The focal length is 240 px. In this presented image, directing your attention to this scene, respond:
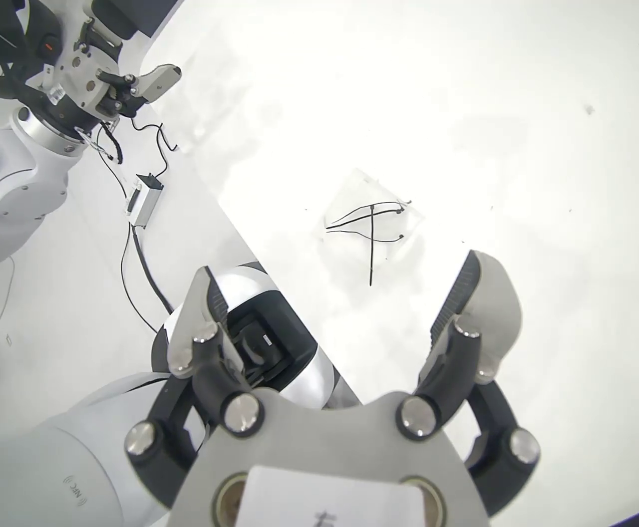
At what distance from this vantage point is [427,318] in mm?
291

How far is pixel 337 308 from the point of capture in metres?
0.321

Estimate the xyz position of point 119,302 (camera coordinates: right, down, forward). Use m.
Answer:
(-1.293, 0.316, 1.365)

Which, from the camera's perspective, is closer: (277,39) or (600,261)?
(600,261)

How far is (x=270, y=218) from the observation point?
0.337 m

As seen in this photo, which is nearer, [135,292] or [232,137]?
[232,137]

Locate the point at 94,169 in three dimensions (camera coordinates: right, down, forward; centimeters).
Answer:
(-149.8, -51.3, 138.4)

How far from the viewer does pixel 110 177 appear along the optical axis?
1.350 m

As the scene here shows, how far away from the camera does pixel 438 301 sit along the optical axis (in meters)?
0.286

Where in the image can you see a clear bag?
(350, 191)

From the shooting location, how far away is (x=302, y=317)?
13.19 inches

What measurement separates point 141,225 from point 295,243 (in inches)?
54.61

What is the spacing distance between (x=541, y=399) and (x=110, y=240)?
1949 mm

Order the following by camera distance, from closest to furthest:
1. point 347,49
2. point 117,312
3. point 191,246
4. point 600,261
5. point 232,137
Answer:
1. point 600,261
2. point 347,49
3. point 232,137
4. point 191,246
5. point 117,312

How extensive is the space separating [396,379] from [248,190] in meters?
0.328

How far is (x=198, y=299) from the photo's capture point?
9.6cm

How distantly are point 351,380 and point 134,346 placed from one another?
1.641m

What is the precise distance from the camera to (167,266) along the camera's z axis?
1263 millimetres
